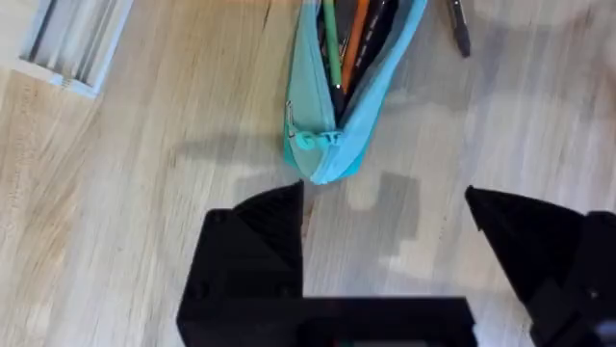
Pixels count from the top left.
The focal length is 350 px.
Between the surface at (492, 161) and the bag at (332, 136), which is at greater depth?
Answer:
surface at (492, 161)
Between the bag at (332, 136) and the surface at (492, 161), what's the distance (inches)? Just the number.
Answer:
8.1
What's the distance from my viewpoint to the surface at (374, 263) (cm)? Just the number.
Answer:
36.7
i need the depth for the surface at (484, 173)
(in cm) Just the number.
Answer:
37.6
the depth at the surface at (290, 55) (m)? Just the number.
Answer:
0.363
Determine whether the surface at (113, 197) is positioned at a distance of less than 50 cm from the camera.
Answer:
Yes.
